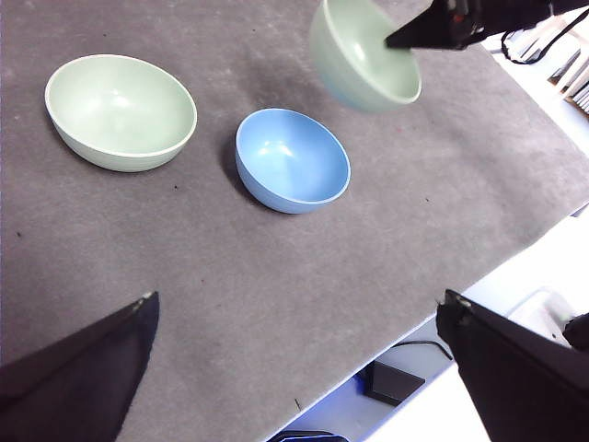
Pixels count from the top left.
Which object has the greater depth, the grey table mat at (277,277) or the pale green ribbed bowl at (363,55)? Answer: The farther one is the pale green ribbed bowl.
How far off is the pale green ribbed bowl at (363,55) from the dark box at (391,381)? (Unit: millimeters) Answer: Approximately 1087mm.
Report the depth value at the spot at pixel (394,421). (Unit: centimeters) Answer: Somewhere near 42.7cm.
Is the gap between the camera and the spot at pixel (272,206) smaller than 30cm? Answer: Nope
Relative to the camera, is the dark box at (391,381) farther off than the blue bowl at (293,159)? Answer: Yep
